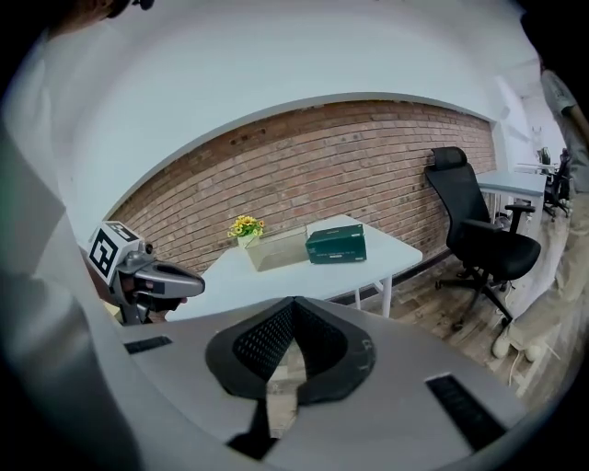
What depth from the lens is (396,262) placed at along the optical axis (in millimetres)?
294

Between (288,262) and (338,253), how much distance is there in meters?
0.17

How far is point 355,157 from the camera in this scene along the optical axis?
760 millimetres

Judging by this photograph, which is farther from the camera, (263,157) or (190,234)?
(190,234)

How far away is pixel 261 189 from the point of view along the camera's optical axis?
0.80 meters

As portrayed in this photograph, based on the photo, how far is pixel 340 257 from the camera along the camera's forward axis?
0.36 meters

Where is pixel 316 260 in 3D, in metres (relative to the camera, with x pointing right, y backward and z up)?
(0.060, -0.394, -0.080)

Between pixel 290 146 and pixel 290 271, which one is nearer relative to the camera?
pixel 290 271

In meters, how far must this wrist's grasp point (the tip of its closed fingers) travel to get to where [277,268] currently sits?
0.36

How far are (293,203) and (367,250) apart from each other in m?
0.55

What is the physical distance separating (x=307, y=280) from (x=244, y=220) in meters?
0.53

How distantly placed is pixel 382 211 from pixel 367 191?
0.18 metres

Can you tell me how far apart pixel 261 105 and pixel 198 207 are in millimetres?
724

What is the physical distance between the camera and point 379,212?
85.5 cm

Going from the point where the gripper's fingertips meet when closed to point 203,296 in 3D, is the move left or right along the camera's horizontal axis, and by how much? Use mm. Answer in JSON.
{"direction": "left", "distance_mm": 305}

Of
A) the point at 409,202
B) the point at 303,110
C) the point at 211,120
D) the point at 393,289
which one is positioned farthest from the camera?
the point at 393,289

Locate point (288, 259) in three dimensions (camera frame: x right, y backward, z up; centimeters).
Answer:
(-2.2, -45.1, -8.8)

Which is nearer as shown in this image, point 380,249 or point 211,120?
point 380,249

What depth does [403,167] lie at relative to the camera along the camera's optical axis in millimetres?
774

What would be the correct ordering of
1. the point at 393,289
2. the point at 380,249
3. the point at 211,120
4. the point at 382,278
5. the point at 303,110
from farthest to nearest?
1. the point at 393,289
2. the point at 303,110
3. the point at 211,120
4. the point at 380,249
5. the point at 382,278

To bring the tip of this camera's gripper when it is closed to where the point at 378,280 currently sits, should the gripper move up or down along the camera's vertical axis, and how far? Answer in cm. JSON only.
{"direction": "down", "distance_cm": 5.5}

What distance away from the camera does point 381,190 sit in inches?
32.17

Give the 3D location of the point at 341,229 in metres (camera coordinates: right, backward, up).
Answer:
(0.127, -0.370, 0.010)

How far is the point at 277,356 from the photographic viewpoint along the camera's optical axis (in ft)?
0.26

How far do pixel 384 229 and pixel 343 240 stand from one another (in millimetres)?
752

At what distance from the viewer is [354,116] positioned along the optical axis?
0.68 m

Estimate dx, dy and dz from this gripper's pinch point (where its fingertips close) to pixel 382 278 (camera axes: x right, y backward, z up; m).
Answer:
(0.208, -0.177, -0.052)
